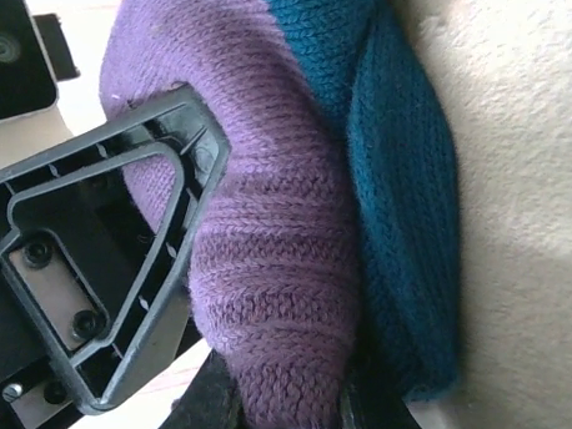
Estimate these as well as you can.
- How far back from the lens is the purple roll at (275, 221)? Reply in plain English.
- I'd say 7.5 cm.
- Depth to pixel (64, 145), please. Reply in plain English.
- It's 11.4 cm away.
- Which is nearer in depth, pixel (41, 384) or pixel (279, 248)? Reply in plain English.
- It's pixel (279, 248).
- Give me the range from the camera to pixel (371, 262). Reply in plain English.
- Estimated at 7.8 cm.
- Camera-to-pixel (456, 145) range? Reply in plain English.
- About 7.3 cm from the camera.
